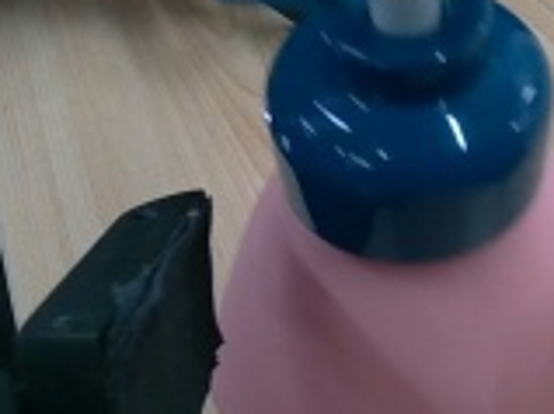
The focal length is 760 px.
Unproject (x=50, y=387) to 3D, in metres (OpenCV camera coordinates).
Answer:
(-0.020, 0.016, 0.072)

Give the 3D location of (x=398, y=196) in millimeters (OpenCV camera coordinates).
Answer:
(13, -1, 80)

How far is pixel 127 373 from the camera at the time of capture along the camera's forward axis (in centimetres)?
7.4

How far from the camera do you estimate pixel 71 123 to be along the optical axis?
28.8cm

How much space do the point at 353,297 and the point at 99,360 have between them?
0.178 feet

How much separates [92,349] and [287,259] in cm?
4.2

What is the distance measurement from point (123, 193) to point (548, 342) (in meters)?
0.176

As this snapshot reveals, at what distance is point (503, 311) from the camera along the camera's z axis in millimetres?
113

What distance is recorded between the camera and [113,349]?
0.071 meters

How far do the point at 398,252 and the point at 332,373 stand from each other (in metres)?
0.027

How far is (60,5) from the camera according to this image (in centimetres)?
33.2

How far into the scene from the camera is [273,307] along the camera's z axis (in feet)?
0.394

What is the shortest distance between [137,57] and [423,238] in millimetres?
221

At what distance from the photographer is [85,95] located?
0.296m

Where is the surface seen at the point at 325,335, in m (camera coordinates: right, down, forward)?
(0.008, 0.021, 0.122)

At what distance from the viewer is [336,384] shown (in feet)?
0.409

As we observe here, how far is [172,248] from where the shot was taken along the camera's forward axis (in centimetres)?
8.8
